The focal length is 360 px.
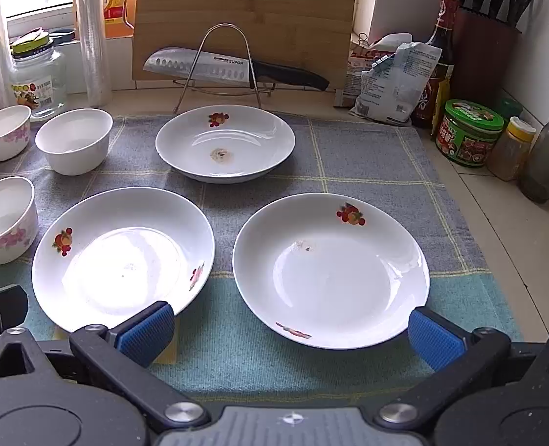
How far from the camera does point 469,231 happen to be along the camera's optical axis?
1.407 feet

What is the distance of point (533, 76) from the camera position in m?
0.461

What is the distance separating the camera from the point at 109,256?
367 millimetres

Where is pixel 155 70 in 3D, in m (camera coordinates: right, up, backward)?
(-0.199, 0.251, -0.543)

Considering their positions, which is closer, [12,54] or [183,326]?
[183,326]

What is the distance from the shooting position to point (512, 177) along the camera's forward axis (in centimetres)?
50.7

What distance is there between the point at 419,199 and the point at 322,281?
0.645 feet

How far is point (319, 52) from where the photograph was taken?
1.776 ft

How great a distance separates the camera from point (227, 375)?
0.975 feet

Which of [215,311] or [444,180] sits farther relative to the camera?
[444,180]

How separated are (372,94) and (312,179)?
0.710 ft

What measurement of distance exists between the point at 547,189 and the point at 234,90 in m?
0.571

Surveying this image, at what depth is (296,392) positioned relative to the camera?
29.1cm

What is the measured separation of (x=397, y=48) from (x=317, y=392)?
56.2 cm

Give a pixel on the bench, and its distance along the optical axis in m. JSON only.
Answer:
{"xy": [515, 240], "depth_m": 0.423}

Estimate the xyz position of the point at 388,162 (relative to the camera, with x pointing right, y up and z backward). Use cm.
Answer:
(16.7, 8.9, -51.5)

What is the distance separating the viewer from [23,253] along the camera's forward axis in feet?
1.141

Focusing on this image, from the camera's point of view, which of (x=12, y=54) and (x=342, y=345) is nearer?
(x=342, y=345)
